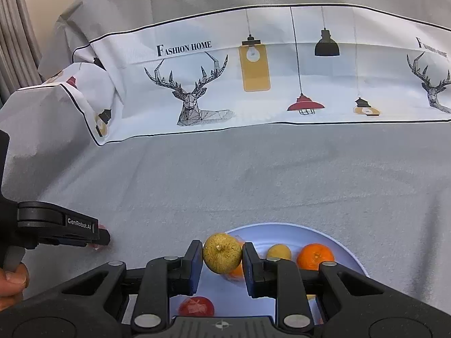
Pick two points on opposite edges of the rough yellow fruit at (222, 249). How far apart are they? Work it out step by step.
True size ~ 2.3 cm
Opposite edges: (222, 233), (222, 274)
Apparent size = 274 - 233 = 41 px
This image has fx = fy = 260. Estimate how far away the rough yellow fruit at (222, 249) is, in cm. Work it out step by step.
Distance = focal length * true size / apparent size = 260 * 2.3 / 41 = 14.6 cm
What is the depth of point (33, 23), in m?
0.670
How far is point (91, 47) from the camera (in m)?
0.523
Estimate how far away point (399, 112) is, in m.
0.447
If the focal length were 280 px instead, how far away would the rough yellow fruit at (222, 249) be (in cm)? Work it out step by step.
Distance = focal length * true size / apparent size = 280 * 2.3 / 41 = 15.7 cm
